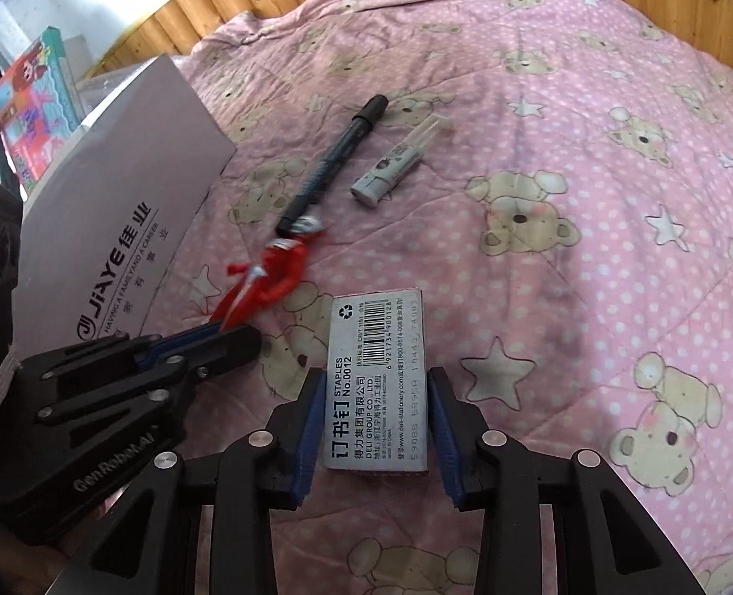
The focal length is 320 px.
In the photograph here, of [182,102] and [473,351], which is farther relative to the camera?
[182,102]

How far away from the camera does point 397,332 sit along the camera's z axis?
0.385 ft

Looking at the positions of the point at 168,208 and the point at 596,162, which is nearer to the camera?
the point at 596,162

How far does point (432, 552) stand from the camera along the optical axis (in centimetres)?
9.4

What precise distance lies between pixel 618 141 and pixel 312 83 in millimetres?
285

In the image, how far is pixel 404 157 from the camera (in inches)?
6.96

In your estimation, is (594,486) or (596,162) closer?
(594,486)

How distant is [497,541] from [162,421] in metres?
0.101

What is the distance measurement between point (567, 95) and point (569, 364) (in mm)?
202

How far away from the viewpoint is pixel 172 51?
1.664 ft

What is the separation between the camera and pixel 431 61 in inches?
9.32

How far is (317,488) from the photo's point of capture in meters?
0.120

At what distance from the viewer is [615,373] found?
10.1 centimetres

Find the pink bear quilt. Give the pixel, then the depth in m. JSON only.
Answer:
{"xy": [614, 180], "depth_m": 0.134}

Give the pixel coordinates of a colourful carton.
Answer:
(36, 102)

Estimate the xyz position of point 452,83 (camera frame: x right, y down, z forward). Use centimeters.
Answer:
(6.8, -17.1, 21.2)

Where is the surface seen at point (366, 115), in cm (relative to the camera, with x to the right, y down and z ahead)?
(-0.1, -12.7, 20.2)

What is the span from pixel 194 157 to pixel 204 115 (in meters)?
0.039

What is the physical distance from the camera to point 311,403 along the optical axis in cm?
9.7
